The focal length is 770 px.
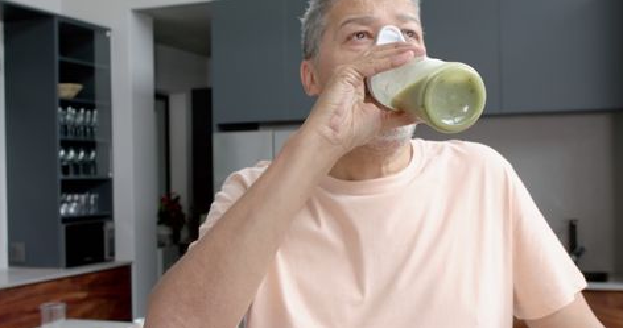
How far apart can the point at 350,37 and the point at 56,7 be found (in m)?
4.38

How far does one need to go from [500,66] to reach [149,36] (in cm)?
237

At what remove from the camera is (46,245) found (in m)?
4.46

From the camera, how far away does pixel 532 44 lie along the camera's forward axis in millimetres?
3843

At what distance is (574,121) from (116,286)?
284cm

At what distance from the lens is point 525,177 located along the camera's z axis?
4.25m

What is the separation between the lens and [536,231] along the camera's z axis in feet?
3.37

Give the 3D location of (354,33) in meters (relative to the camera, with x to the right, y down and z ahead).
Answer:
(0.06, -0.18, 1.06)

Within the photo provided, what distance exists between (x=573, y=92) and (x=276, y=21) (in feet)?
5.44

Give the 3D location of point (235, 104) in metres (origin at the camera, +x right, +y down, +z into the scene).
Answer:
(-0.43, -0.34, 4.41)

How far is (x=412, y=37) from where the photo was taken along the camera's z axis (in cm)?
106

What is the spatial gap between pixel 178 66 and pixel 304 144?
5465 millimetres

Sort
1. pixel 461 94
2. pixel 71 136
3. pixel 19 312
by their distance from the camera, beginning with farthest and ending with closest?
pixel 71 136 → pixel 19 312 → pixel 461 94

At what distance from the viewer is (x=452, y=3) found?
3.99m

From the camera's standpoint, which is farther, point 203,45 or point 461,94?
point 203,45

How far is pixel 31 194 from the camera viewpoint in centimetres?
452

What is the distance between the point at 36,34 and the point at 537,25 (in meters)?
2.79

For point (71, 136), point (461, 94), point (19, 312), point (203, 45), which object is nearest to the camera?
point (461, 94)

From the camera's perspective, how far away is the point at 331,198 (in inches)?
41.7

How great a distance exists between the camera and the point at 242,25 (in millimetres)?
4423

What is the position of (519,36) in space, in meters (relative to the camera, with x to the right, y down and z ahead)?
(1.05, -0.65, 3.86)

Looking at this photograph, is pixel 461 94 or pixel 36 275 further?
pixel 36 275
